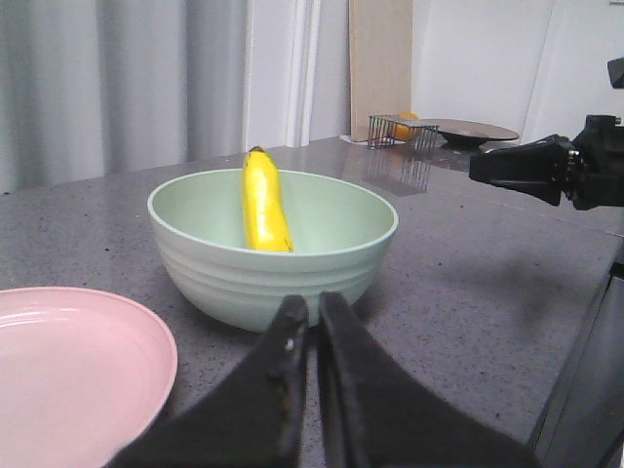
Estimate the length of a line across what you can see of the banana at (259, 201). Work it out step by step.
Physical size ≈ 3.6 cm
Edge pixels: (242, 205), (281, 197)
Size in the image = √((281 - 242)² + (205 - 197)²) = 40 px
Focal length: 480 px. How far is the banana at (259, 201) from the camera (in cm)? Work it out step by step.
Depth = focal length × physical size / size in the image = 480 × 3.6 / 40 = 43.2 cm
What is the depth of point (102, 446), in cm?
25.8
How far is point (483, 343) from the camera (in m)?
0.42
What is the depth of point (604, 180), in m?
0.35
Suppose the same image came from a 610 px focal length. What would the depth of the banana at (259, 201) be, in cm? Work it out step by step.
Depth = focal length × physical size / size in the image = 610 × 3.6 / 40 = 54.9 cm
